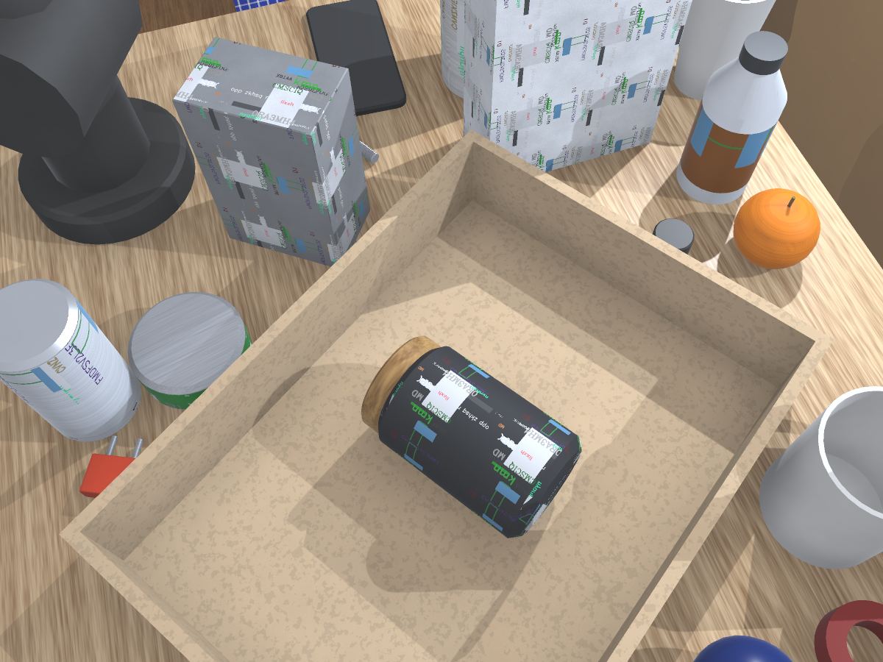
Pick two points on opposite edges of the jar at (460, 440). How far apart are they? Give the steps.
Real size ~ 7.7 cm
Edges: (432, 480), (503, 383)
Size in the image = sqrt((503 - 432)**2 + (480 - 383)**2) = 120 px
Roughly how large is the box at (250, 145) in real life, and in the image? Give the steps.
Real size ~ 13.7 cm
Edges: (184, 130), (364, 173)
Size in the image = sqrt((364 - 184)**2 + (173 - 130)**2) = 185 px
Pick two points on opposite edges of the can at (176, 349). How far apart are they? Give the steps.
Real size ~ 8.4 cm
Edges: (142, 384), (226, 300)
Size in the image = sqrt((226 - 142)**2 + (384 - 300)**2) = 119 px
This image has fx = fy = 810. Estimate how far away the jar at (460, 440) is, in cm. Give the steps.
Distance from the camera = focal length * real size / size in the image = 810 * 7.7 / 120 = 52.0 cm
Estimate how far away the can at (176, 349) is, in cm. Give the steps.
Distance from the camera = focal length * real size / size in the image = 810 * 8.4 / 119 = 57.2 cm
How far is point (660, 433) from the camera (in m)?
0.58
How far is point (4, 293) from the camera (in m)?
0.51
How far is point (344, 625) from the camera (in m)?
0.52
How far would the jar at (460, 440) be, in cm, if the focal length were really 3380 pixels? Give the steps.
Distance from the camera = focal length * real size / size in the image = 3380 * 7.7 / 120 = 216.9 cm
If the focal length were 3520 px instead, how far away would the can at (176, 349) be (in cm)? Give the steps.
Distance from the camera = focal length * real size / size in the image = 3520 * 8.4 / 119 = 248.5 cm
